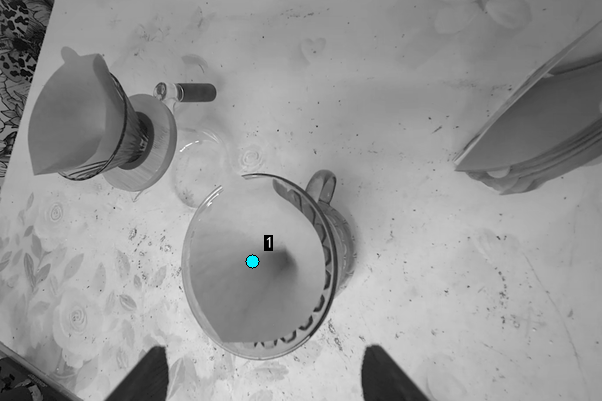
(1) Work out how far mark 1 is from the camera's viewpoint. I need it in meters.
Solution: 0.239 m
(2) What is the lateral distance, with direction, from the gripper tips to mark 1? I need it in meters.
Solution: left: 0.008 m
